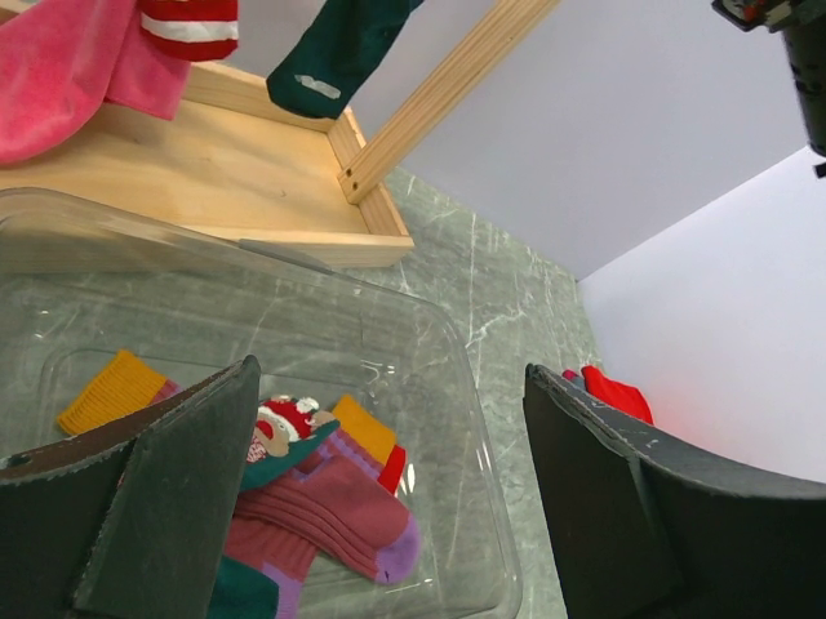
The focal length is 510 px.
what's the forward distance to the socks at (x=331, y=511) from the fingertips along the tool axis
0.055 meters.
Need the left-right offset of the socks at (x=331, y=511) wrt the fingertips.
0.061 meters to the left.
